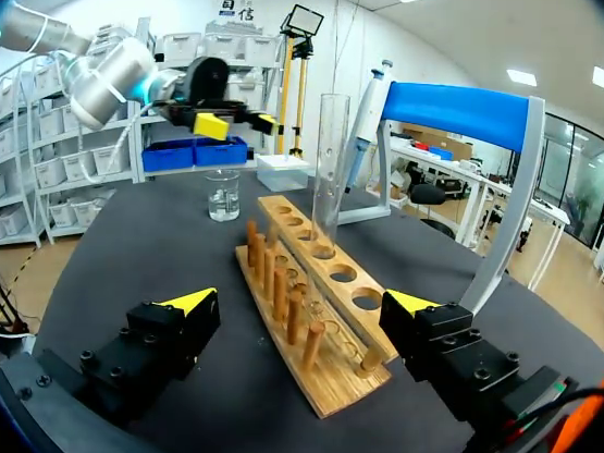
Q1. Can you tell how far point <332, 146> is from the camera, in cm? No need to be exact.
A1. 15 centimetres

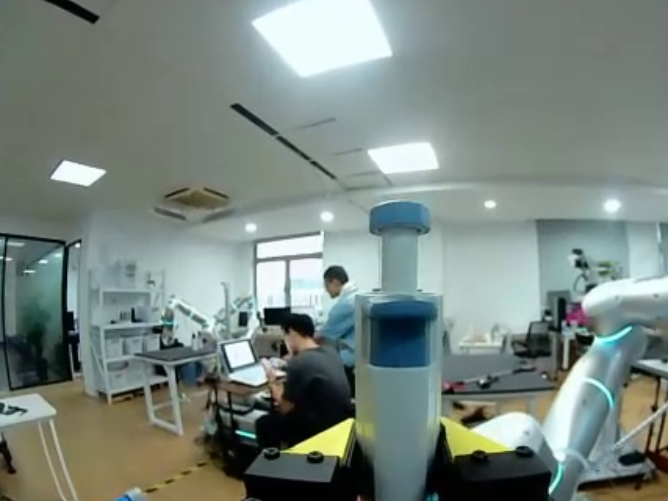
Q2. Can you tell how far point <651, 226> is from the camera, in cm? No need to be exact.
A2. 381 centimetres

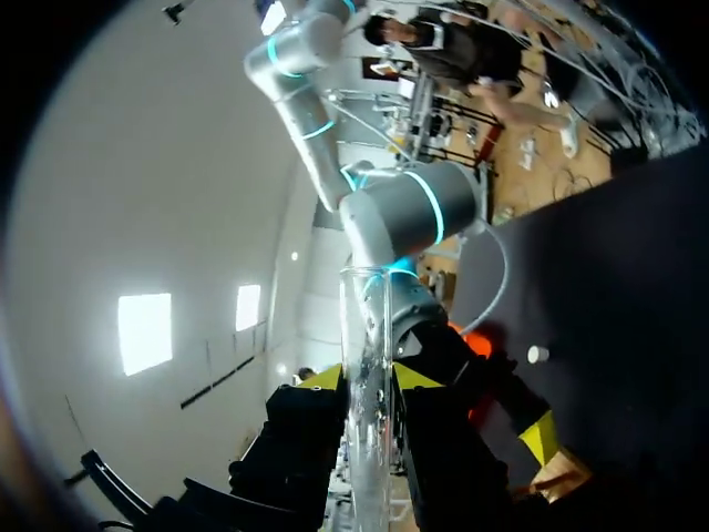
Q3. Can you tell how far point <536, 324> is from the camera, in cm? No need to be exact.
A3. 28 centimetres

